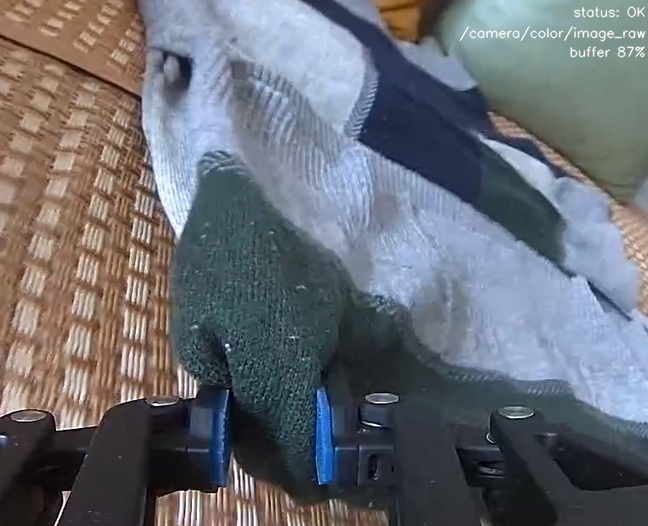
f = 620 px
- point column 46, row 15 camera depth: 26.3 centimeters
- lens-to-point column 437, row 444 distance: 8.9 centimeters
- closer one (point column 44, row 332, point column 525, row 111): point column 44, row 332
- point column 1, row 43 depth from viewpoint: 23.4 centimeters
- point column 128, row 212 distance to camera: 22.4 centimeters
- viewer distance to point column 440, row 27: 68.4 centimeters
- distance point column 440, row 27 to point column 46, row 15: 52.6 centimeters
